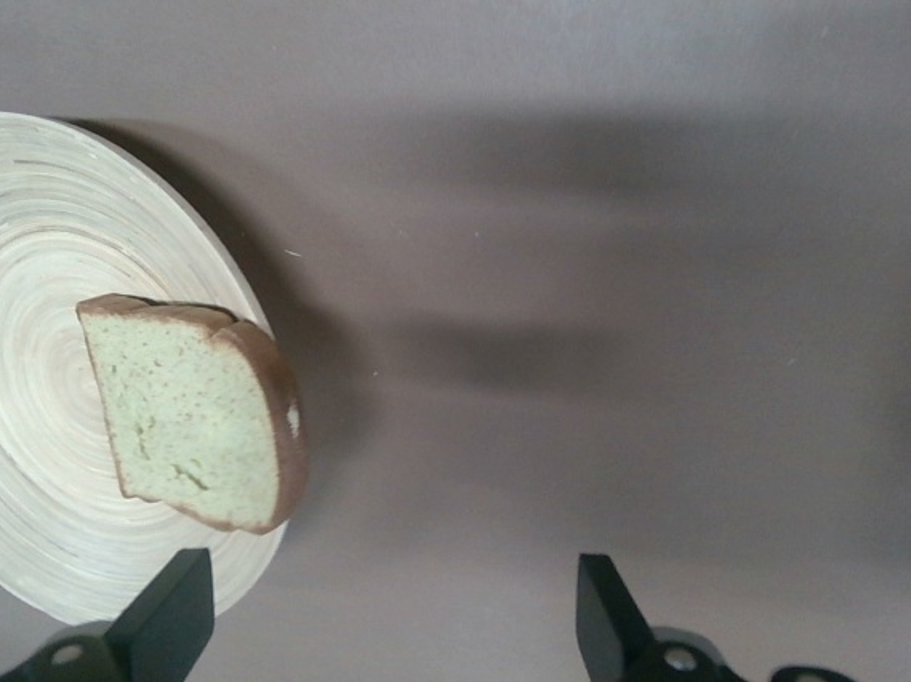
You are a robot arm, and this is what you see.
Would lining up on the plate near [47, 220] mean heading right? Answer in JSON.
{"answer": false}
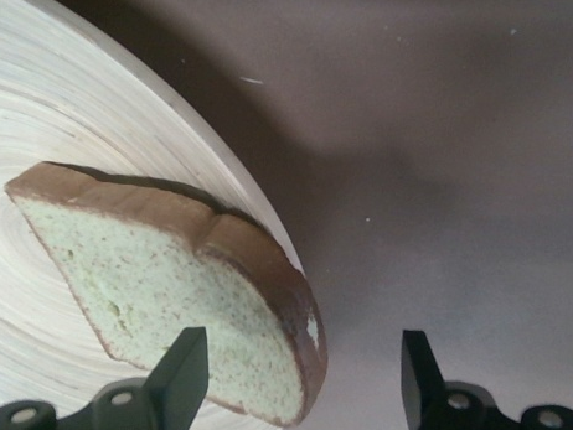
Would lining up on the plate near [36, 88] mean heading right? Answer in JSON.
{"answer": false}
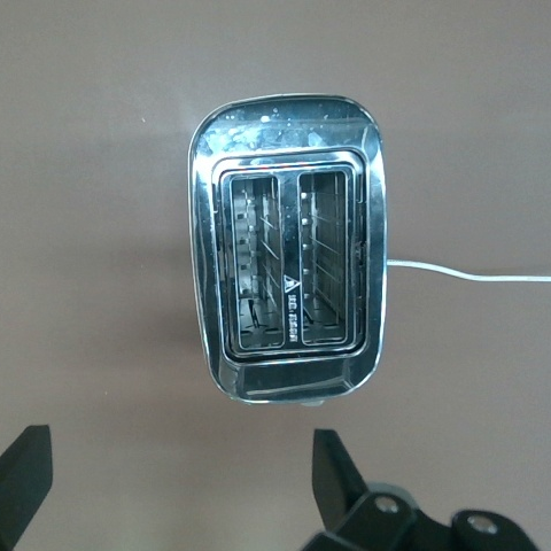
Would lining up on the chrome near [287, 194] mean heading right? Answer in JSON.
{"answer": true}
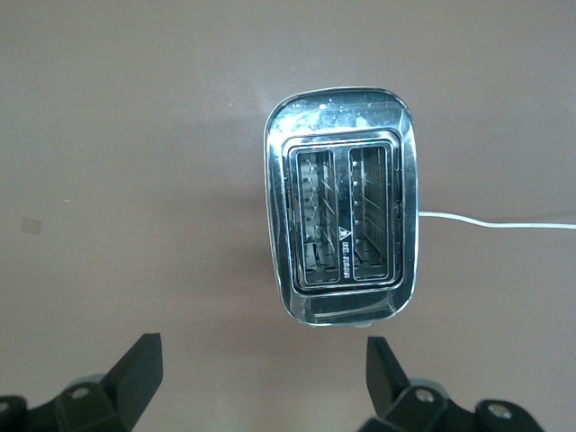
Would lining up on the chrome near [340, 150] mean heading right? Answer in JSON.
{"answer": true}
